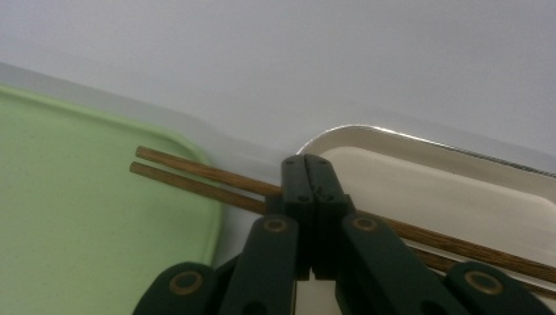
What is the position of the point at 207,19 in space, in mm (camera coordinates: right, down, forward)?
(-34, -67, 138)

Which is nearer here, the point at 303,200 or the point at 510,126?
the point at 303,200

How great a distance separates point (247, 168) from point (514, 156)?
131 mm

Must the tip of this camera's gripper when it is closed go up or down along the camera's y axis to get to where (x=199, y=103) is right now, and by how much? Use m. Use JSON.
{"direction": "up", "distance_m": 0.033}

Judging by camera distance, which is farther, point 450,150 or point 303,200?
point 450,150

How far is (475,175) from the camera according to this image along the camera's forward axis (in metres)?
0.134

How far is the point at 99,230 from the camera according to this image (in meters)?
0.141

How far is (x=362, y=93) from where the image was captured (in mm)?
139

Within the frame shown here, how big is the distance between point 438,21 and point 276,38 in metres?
0.080

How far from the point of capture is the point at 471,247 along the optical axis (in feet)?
0.351

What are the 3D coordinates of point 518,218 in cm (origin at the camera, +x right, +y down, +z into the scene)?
(11.5, 2.9, 13.5)

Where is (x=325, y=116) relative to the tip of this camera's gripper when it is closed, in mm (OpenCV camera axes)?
(15, -27, 27)

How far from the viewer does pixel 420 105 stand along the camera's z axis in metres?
0.139

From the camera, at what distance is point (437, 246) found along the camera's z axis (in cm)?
10.5

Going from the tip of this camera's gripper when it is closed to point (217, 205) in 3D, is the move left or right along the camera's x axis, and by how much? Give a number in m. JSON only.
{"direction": "left", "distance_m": 0.038}

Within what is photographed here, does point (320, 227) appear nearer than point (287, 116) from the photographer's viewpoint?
Yes

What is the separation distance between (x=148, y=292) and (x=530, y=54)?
7.35 inches

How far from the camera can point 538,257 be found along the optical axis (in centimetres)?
13.5

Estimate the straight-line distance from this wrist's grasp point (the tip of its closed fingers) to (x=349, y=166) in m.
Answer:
0.034

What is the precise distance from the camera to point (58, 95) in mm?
137

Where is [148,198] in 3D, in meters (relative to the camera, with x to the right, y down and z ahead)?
(-0.063, 0.020, 0.140)

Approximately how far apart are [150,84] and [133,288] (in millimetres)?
101

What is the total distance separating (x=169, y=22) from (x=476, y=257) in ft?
0.547

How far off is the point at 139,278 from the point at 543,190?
7.84 inches

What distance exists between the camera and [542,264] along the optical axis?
0.424 feet
